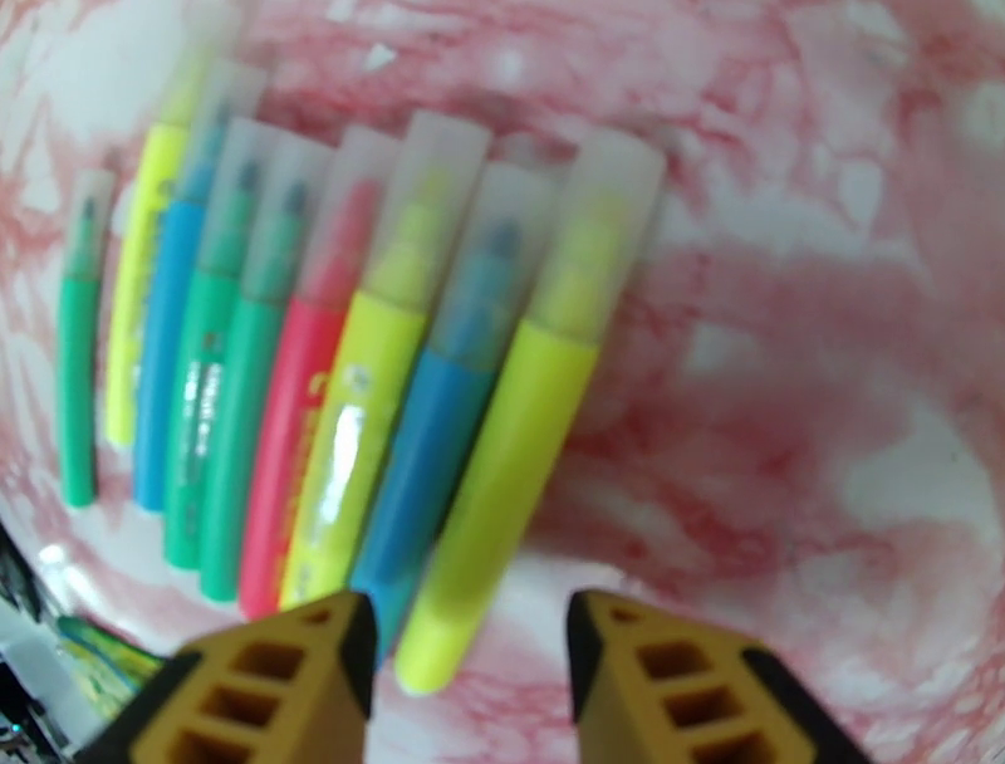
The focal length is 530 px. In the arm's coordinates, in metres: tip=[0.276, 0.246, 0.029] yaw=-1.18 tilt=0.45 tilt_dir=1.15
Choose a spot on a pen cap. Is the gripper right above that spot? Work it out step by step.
Pen cap: pixel (445, 150)
Going straight down, the gripper lands at: (506, 587)
Offset right in the image ≈ -0.011 m
Offset up in the image ≈ 0.087 m
Image right, in the arm's axes = (cos(yaw), sin(yaw)) = (cos(-1.18), sin(-1.18)) = (0.381, -0.925)
Image up, in the arm's axes = (-sin(yaw), cos(yaw)) = (0.925, 0.381)
Move = offset right × image right + offset up × image up = -0.011 × (0.381, -0.925) + 0.087 × (0.925, 0.381) = (0.076, 0.043) m
Goal = tip + move = (0.276, 0.246) + (0.076, 0.043) = (0.352, 0.289) m
Length of the move = √(0.076² + 0.043²) = 0.087 m
Lined up (within 0.02 m)? 0.087 ≥ 0.02, so no
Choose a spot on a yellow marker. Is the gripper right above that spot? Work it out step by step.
Yellow marker: pixel (165, 145)
Going straight down, the gripper lands at: (506, 587)
Offset right in the image ≈ -0.087 m
Offset up in the image ≈ 0.101 m
Image right, in the arm's axes = (cos(yaw), sin(yaw)) = (cos(-1.18), sin(-1.18)) = (0.381, -0.925)
Image up, in the arm's axes = (-sin(yaw), cos(yaw)) = (0.925, 0.381)
Move = offset right × image right + offset up × image up = -0.087 × (0.381, -0.925) + 0.101 × (0.925, 0.381) = (0.060, 0.119) m
Goal = tip + move = (0.276, 0.246) + (0.060, 0.119) = (0.336, 0.365) m
Length of the move = √(0.060² + 0.119²) = 0.133 m
Lined up (within 0.02 m)? 0.133 ≥ 0.02, so no
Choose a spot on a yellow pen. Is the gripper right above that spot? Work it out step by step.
Yellow pen: pixel (608, 202)
Going straight down, the gripper lands at: (506, 587)
Offset right in the image ≈ 0.018 m
Offset up in the image ≈ 0.077 m
Image right, in the arm's axes = (cos(yaw), sin(yaw)) = (cos(-1.18), sin(-1.18)) = (0.381, -0.925)
Image up, in the arm's axes = (-sin(yaw), cos(yaw)) = (0.925, 0.381)
Move = offset right × image right + offset up × image up = 0.018 × (0.381, -0.925) + 0.077 × (0.925, 0.381) = (0.078, 0.013) m
Goal = tip + move = (0.276, 0.246) + (0.078, 0.013) = (0.354, 0.259) m
Length of the move = √(0.078² + 0.013²) = 0.079 m
Lined up (within 0.02 m)? 0.079 ≥ 0.02, so no
